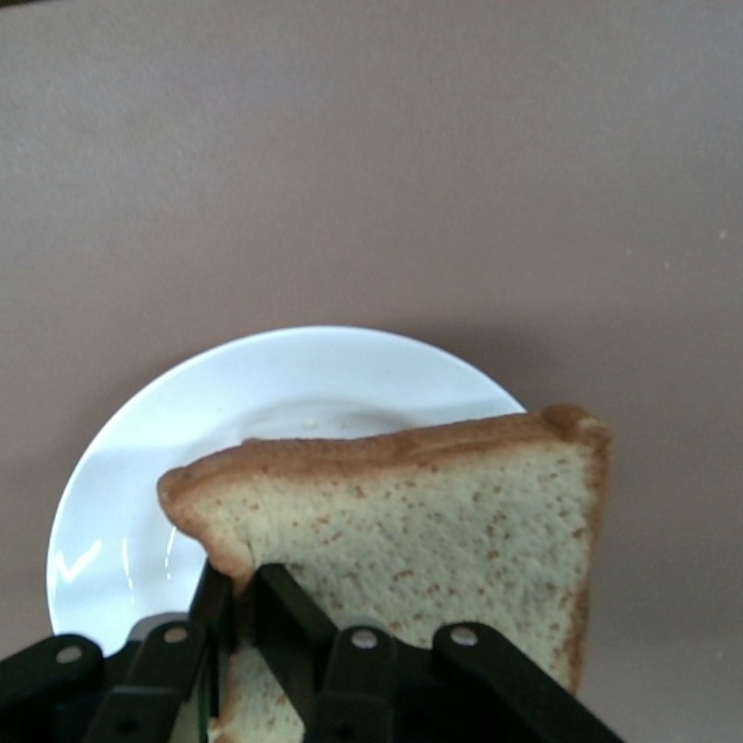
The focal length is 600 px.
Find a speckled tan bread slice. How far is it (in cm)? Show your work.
Location: (420, 530)
Edges: (158, 489), (591, 550)
Apparent size = √((591 - 158)² + (550 - 489)²) = 437 px
True size ≈ 11.5 cm
Depth = focal length × true size / apparent size = 600 × 11.5 / 437 = 15.8 cm
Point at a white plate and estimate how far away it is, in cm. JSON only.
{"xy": [338, 383], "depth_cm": 24.3}
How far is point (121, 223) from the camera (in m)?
0.247
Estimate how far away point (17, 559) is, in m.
0.276
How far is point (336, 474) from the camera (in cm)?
15.0
